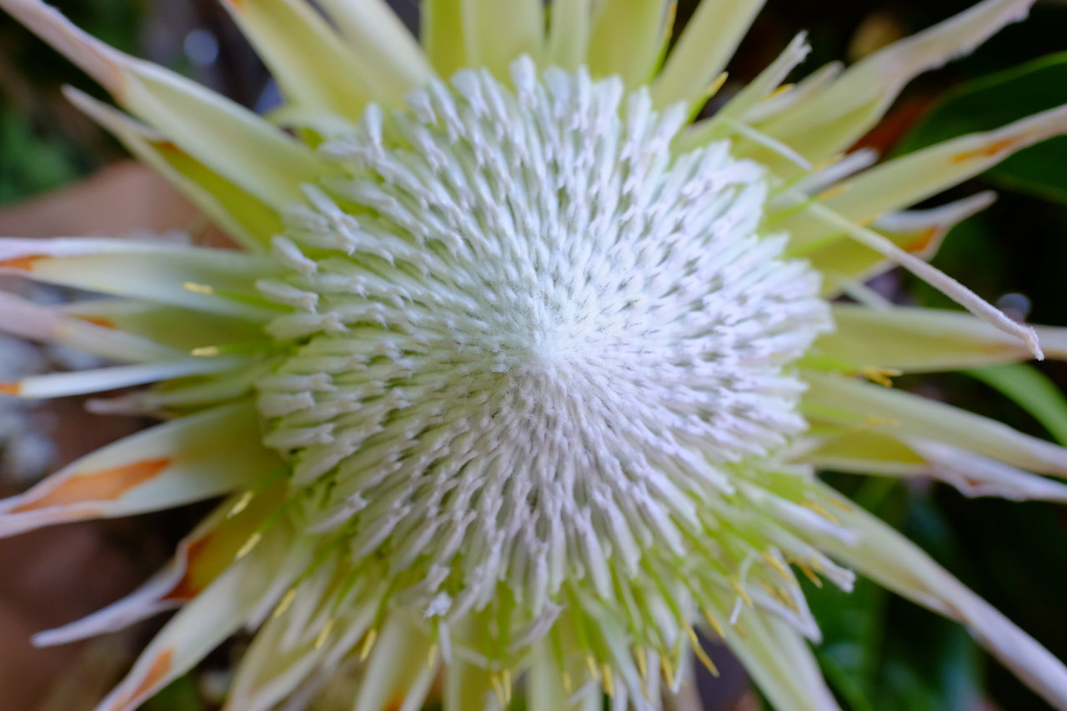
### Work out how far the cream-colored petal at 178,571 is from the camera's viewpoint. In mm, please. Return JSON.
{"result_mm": 179}

